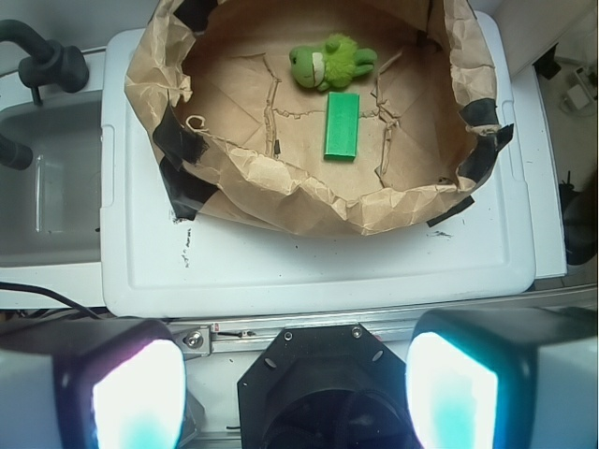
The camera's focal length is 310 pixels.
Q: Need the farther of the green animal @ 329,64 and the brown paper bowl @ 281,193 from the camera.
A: The green animal.
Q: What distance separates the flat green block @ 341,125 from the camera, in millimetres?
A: 282 millimetres.
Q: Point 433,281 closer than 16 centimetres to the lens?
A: No.
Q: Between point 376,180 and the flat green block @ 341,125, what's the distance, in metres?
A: 0.060 metres.
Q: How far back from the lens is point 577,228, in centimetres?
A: 27.9 centimetres.
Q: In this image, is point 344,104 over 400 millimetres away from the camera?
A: No.
